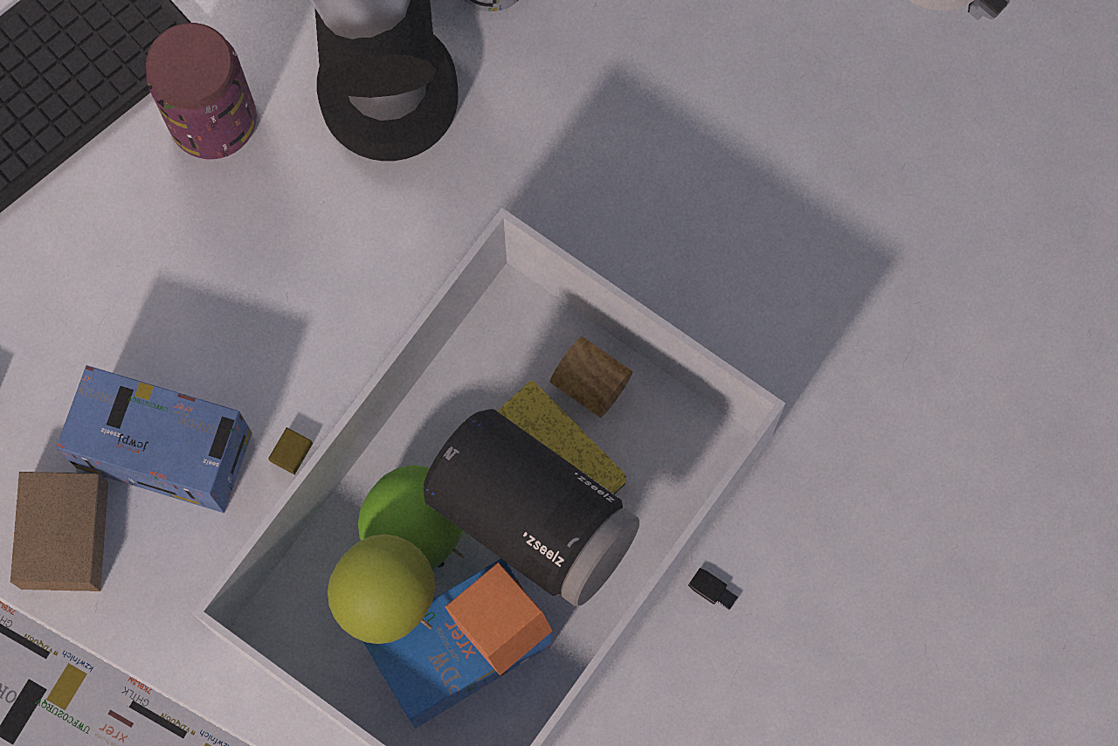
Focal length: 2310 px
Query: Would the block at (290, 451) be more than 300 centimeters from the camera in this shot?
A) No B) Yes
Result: A
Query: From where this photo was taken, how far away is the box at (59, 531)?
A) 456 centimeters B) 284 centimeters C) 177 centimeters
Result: C
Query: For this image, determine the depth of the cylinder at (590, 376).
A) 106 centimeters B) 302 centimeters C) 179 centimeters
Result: C
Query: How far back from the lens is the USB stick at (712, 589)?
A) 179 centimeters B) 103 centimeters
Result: A
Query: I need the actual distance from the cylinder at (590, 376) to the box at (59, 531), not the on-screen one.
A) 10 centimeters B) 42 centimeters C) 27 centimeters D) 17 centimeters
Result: B
